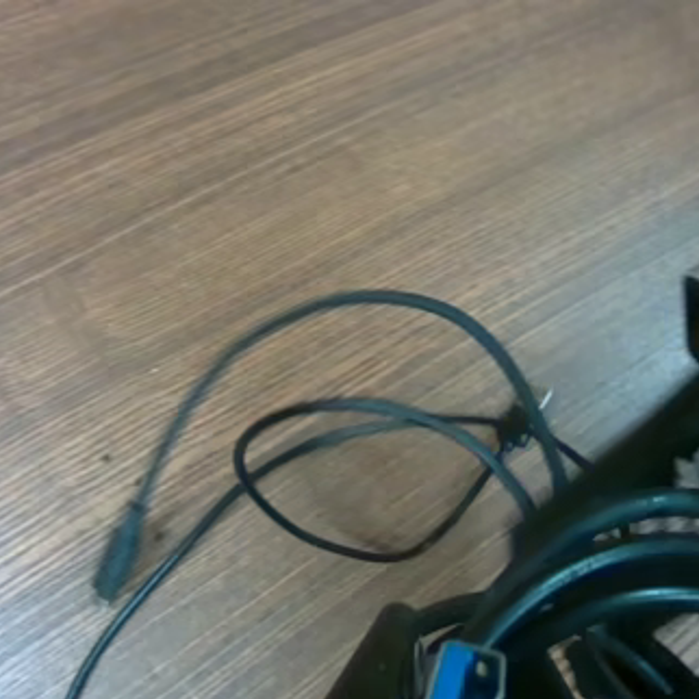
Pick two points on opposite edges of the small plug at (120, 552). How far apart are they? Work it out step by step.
Actual span ≈ 3.6 cm
Edge pixels: (104, 599), (139, 501)
Apparent span = √((139 − 104)² + (599 − 501)²) = 104 px
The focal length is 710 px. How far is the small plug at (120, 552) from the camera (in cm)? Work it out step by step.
Depth = focal length × actual span ÷ apparent span = 710 × 3.6 ÷ 104 = 24.6 cm
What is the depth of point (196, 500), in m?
0.26
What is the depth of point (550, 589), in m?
0.09
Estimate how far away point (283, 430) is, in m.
0.28
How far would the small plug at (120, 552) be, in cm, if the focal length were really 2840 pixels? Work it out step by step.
Depth = focal length × actual span ÷ apparent span = 2840 × 3.6 ÷ 104 = 98.3 cm
